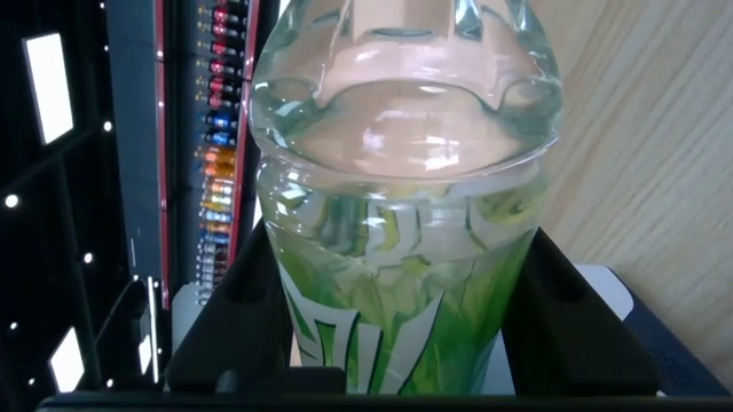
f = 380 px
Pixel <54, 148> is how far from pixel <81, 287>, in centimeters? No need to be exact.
approx. 131 centimeters
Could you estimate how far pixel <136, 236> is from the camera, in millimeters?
approx. 2062 millimeters
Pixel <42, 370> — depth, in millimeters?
approx. 3055 millimeters
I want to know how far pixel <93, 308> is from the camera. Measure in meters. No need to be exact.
approx. 3.47 meters
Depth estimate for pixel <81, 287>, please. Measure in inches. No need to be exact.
approx. 128 inches
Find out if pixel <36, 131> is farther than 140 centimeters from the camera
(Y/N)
Y
